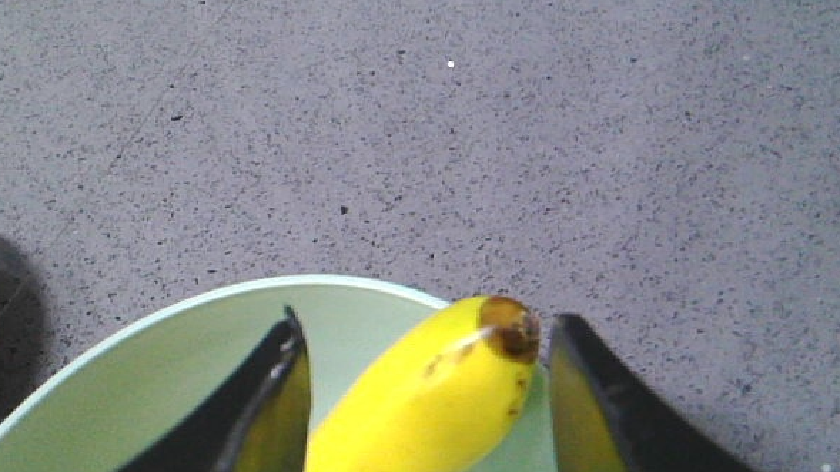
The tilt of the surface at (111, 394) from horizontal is 74°.
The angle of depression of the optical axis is 55°.
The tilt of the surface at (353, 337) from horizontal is 66°.
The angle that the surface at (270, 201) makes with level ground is 0°.
